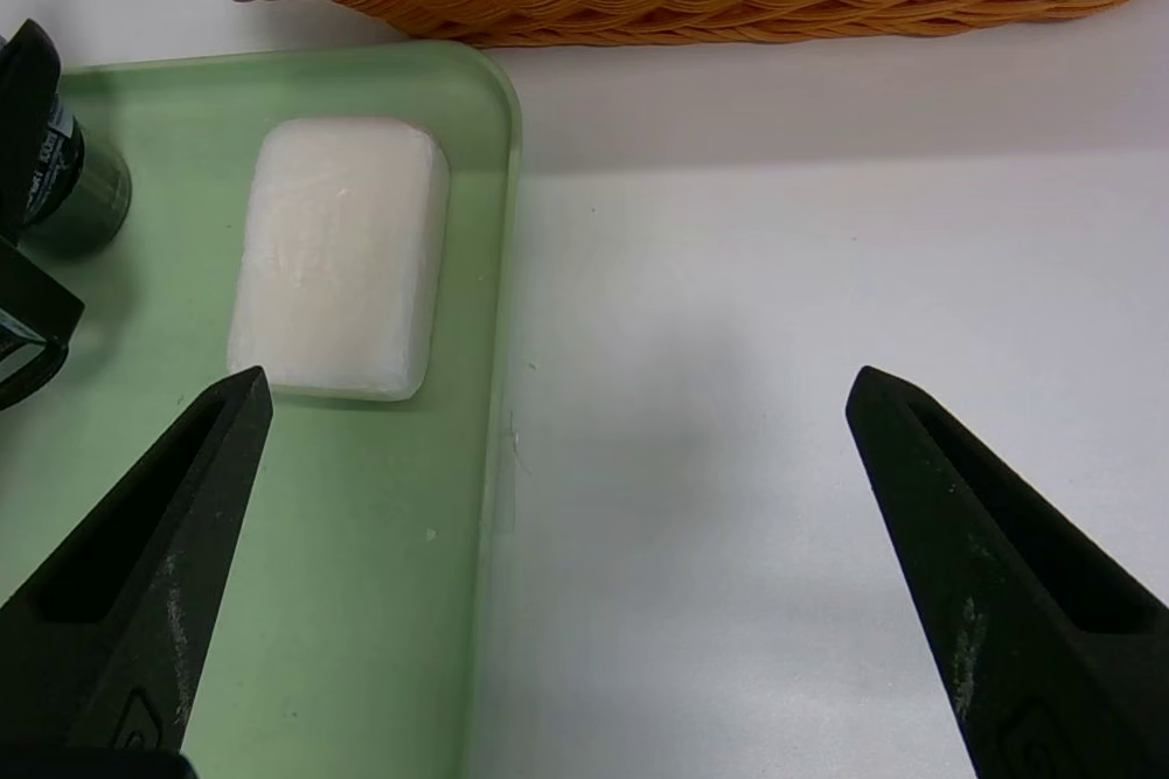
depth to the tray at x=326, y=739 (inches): 9.1
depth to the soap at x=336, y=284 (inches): 8.8
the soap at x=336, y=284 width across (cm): 5.9
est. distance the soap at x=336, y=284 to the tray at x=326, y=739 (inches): 5.4
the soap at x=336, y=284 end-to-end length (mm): 86
